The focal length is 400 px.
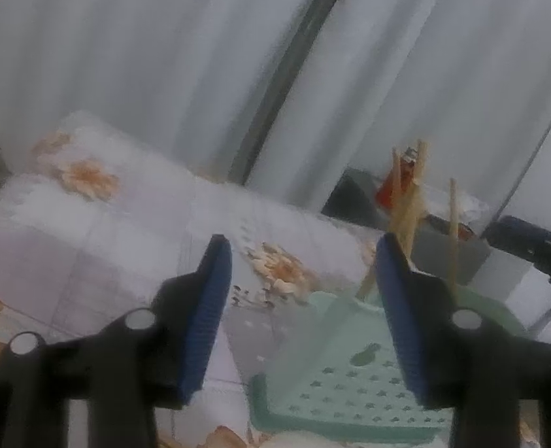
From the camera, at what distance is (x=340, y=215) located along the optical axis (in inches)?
50.01

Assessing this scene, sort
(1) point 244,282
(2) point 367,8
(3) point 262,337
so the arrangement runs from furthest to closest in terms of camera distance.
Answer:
(2) point 367,8, (1) point 244,282, (3) point 262,337

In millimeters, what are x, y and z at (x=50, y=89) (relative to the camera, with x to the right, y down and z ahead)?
(-649, -347, 962)

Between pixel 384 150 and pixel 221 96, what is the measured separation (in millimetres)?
605

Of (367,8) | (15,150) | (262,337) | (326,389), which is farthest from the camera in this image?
(15,150)

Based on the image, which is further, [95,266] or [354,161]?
[354,161]

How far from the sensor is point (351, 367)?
24.8cm

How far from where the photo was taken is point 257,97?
1075mm

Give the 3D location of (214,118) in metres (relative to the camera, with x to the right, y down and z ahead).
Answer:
(-0.174, -0.289, 1.084)

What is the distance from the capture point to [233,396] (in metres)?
0.296

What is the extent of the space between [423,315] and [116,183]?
44.5cm

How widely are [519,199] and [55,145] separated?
4.991 feet

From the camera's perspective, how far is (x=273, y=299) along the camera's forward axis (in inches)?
17.08

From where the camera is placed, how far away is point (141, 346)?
0.084 meters

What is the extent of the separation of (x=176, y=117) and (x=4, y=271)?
845 mm

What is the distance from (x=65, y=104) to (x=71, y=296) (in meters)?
0.909

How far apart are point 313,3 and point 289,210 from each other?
64.2 cm

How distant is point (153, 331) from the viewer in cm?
8.8

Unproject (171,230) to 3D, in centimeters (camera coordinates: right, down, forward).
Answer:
(-11.8, 1.0, 44.8)

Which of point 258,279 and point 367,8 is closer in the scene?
point 258,279

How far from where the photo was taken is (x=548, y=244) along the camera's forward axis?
8.64 inches

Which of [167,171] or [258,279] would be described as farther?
[167,171]

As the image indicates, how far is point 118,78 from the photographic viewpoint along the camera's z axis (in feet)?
3.209
